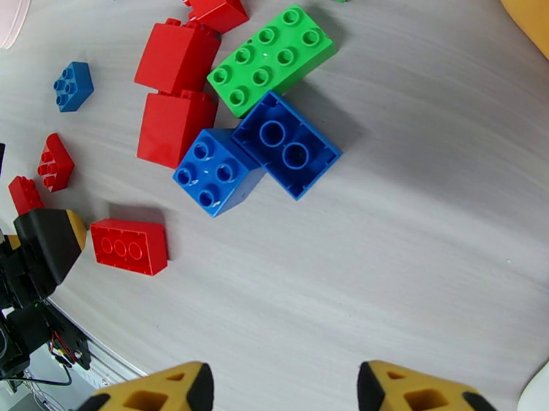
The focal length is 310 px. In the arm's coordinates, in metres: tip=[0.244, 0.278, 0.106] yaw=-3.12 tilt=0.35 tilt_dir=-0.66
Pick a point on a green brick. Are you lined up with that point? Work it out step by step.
Green brick: pixel (291, 45)
Going straight down, the gripper lands at: (339, 267)
Offset right in the picture ≈ -0.021 m
Offset up in the picture ≈ 0.121 m
Picture right, in the arm's axes = (cos(yaw), sin(yaw)) = (cos(-3.12), sin(-3.12)) = (-1.000, -0.022)
Picture up, in the arm's axes = (-sin(yaw), cos(yaw)) = (0.022, -1.000)
Move = offset right × picture right + offset up × picture up = -0.021 × (-1.000, -0.022) + 0.121 × (0.022, -1.000) = (0.024, -0.121) m
Goal = tip + move = (0.244, 0.278) + (0.024, -0.121) = (0.268, 0.157) m
Length of the move = √(0.024² + (-0.121)²) = 0.123 m
Lined up (within 0.02 m)? 0.123 ≥ 0.02, so no
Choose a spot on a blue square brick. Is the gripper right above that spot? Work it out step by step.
Blue square brick: pixel (216, 171)
Going straight down, the gripper lands at: (339, 267)
Offset right in the picture ≈ -0.052 m
Offset up in the picture ≈ 0.059 m
Picture right, in the arm's axes = (cos(yaw), sin(yaw)) = (cos(-3.12), sin(-3.12)) = (-1.000, -0.022)
Picture up, in the arm's axes = (-sin(yaw), cos(yaw)) = (0.022, -1.000)
Move = offset right × picture right + offset up × picture up = -0.052 × (-1.000, -0.022) + 0.059 × (0.022, -1.000) = (0.053, -0.058) m
Goal = tip + move = (0.244, 0.278) + (0.053, -0.058) = (0.297, 0.220) m
Length of the move = √(0.053² + (-0.058)²) = 0.079 m
Lined up (within 0.02 m)? 0.079 ≥ 0.02, so no
